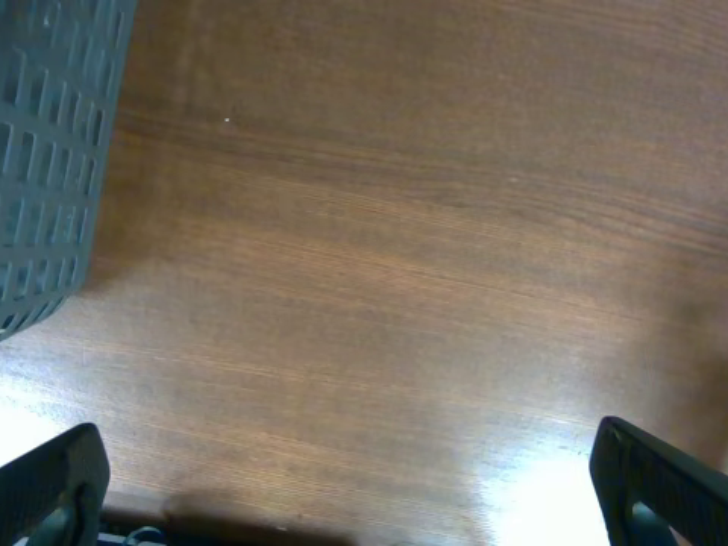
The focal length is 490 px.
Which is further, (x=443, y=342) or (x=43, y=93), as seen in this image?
(x=443, y=342)

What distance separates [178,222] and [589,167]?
35.7 centimetres

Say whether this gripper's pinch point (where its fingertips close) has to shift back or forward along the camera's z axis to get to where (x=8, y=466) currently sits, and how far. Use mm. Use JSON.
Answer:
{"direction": "back", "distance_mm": 22}

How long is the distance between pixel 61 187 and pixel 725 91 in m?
0.542

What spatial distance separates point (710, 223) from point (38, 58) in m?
0.521

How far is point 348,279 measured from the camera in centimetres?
42.3

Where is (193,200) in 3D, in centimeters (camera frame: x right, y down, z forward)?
(-14.4, -6.1, 41.3)

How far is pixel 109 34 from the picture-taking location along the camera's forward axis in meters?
0.354

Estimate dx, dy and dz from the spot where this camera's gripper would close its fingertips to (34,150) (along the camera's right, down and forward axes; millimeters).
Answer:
(-187, -104, 182)

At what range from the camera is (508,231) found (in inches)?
16.89

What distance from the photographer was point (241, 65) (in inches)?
16.18

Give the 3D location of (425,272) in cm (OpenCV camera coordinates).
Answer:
(5.3, -0.1, 42.7)

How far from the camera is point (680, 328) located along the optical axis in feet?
1.449

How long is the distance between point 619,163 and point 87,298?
473 millimetres

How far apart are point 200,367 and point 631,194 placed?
0.403 meters

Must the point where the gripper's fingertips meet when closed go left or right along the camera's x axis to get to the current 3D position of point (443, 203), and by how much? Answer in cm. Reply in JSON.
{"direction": "right", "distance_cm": 7.1}

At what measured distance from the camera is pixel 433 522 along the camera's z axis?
1.435 feet

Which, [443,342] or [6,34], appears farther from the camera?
[443,342]

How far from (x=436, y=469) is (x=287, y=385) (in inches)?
5.94

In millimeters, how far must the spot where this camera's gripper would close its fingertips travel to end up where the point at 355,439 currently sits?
353

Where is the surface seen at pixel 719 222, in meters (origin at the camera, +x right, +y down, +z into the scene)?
(0.316, -0.045, 0.439)

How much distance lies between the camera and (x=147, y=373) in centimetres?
41.7

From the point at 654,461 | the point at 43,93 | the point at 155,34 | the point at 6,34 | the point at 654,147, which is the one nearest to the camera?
the point at 654,461

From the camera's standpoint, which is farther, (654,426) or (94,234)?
(654,426)

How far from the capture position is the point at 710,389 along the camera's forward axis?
446 mm

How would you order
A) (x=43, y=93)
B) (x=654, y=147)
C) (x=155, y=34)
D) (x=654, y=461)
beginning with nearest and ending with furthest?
(x=654, y=461) < (x=43, y=93) < (x=155, y=34) < (x=654, y=147)

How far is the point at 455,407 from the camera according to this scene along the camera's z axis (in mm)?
433
